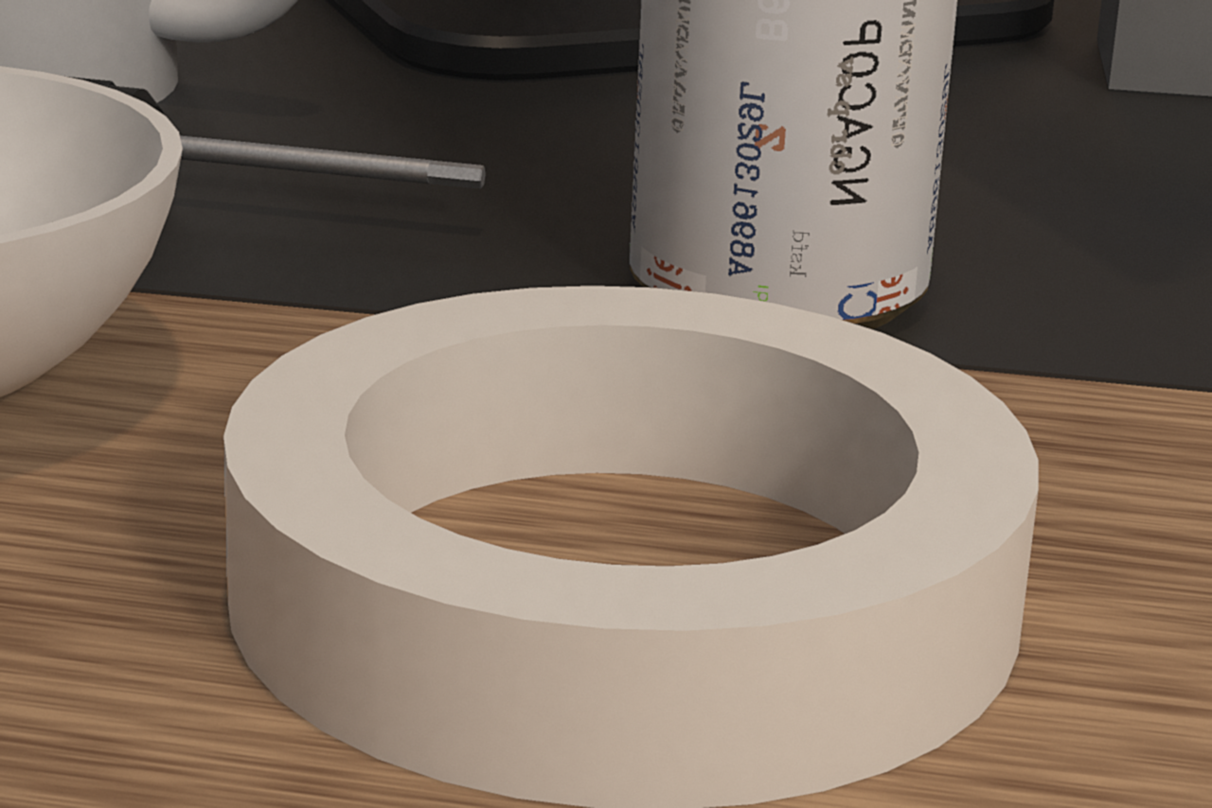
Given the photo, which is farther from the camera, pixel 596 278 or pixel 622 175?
pixel 622 175

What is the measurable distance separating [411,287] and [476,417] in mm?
80

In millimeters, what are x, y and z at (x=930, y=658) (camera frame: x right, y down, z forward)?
(39, 31, 304)

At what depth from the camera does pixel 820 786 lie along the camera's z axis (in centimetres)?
30.1

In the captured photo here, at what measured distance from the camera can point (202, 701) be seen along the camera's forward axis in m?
0.314

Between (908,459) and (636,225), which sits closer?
(908,459)

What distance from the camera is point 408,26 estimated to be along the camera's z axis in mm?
564

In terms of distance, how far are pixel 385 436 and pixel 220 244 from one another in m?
0.118

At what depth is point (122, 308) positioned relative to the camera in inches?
16.99

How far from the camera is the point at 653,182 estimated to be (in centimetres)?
42.7

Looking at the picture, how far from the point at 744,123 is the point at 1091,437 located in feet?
0.247

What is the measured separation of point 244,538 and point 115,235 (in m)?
0.074

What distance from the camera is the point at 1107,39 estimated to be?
584 mm

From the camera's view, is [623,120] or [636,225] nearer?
[636,225]

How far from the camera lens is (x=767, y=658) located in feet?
0.952

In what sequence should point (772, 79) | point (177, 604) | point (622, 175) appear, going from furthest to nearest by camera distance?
point (622, 175) → point (772, 79) → point (177, 604)

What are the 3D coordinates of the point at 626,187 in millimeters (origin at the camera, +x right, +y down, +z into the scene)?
(4, -43, 497)

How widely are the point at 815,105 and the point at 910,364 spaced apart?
6.4 centimetres

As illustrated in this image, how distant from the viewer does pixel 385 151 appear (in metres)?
0.512

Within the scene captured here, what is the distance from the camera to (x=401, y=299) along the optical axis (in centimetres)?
43.8

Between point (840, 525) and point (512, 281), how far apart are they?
0.105 metres

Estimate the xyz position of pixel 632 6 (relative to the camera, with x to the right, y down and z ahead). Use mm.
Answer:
(6, -92, 585)

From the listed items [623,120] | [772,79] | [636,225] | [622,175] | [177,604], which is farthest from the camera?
[623,120]
